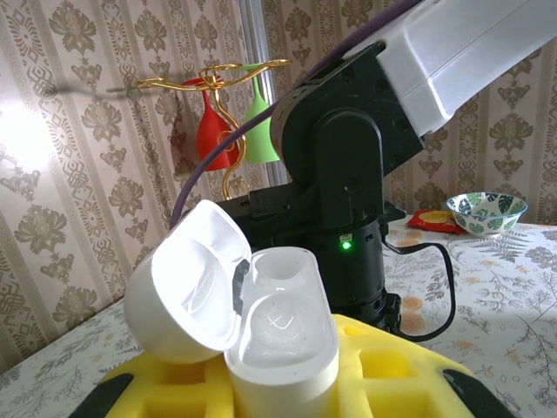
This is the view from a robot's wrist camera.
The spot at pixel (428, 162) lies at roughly 72.4 cm from the camera.
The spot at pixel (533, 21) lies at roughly 16.8 cm from the camera.
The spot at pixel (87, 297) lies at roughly 55.1 cm from the camera.
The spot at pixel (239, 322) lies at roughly 6.8 cm from the camera.
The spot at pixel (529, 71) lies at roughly 57.8 cm from the camera.
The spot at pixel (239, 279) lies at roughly 8.1 cm from the camera.
